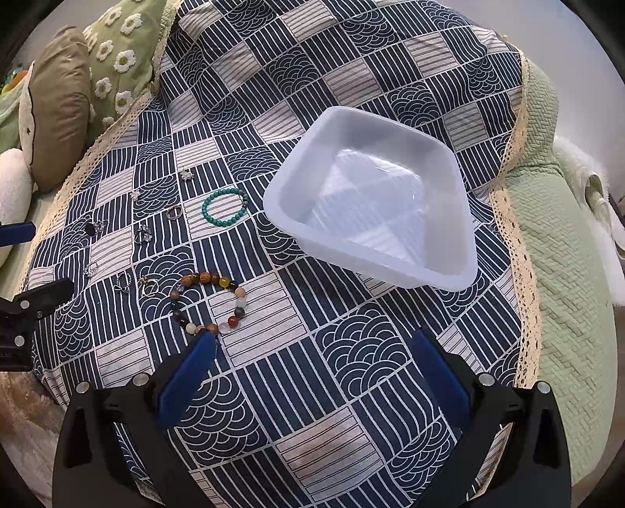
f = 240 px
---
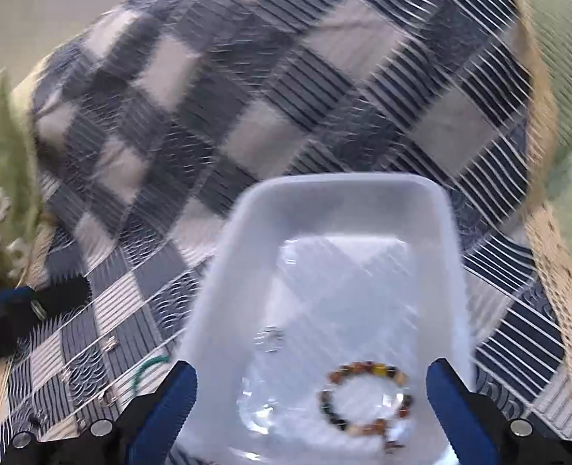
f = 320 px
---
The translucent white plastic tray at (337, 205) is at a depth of 13.9 in.
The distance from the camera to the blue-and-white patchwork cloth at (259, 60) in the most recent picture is 11.9 in.
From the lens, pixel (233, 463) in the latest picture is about 6.3 in away.
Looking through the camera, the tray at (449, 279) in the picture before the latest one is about 7.1 in away.
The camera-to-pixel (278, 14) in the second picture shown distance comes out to 10.9 in.
